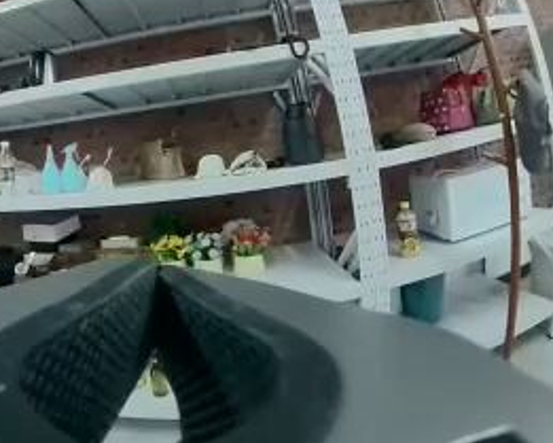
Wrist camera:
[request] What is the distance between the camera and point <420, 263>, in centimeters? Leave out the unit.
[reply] 128.0
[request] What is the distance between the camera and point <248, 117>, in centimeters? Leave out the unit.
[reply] 165.6
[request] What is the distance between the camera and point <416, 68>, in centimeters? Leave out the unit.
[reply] 176.2
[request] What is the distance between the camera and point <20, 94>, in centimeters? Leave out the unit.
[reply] 86.0
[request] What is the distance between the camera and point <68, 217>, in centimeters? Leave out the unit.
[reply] 144.9
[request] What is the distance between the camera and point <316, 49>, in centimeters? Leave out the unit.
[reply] 102.2
